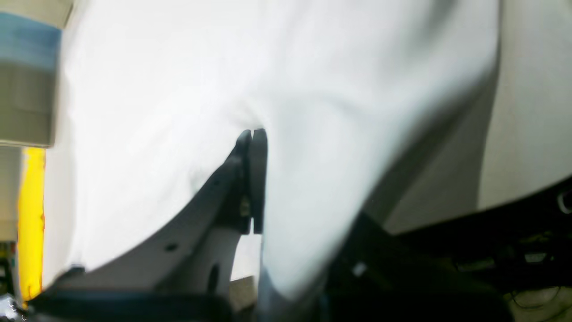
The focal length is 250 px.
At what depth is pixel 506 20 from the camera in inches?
3.98

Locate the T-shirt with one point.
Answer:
(178, 89)

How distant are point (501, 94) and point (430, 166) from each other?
0.126ft

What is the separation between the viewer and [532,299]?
0.312 ft

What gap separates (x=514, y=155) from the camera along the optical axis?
0.334 feet

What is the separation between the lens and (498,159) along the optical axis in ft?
0.330

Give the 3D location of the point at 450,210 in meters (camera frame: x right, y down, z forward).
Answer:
(0.071, 0.022, 0.106)

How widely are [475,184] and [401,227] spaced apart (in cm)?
3.6

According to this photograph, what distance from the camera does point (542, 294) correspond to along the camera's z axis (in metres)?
0.094

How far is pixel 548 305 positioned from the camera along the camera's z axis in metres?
0.093

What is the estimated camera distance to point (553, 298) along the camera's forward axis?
0.092 metres

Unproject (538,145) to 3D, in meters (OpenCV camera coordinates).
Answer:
(0.102, -0.006, 0.098)

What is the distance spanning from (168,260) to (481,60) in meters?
0.129

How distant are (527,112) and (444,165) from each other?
0.039 metres

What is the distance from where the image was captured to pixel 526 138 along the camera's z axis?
0.328ft
